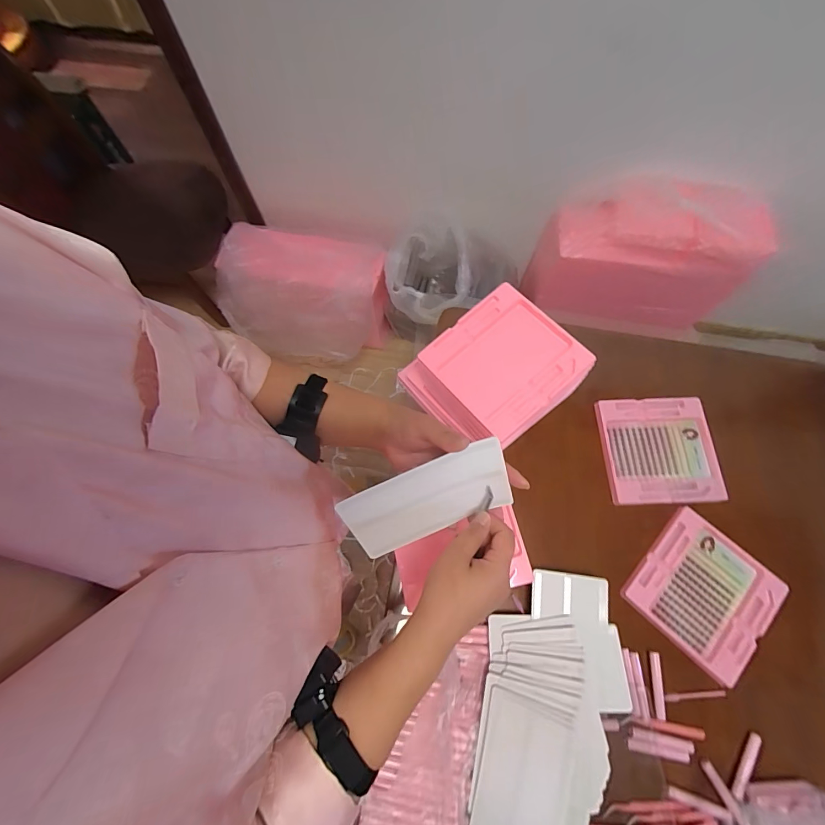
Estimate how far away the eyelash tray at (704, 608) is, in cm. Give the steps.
Endpoints: (642, 559), (756, 649)
Actual size ≈ 23.4 cm
Size in pixels = √((756 − 642)² + (649 − 559)²) = 145 px
Focal length ≈ 390 px
Depth = focal length × actual size ÷ size in pixels = 390 × 23.4 ÷ 145 = 62.9 cm
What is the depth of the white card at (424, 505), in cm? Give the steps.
Endpoints: (346, 527), (505, 464)
Actual size ≈ 18.0 cm
Size in pixels = √((505 − 346)² + (527 − 464)²) = 171 px
Depth = focal length × actual size ÷ size in pixels = 390 × 18.0 ÷ 171 = 41.1 cm
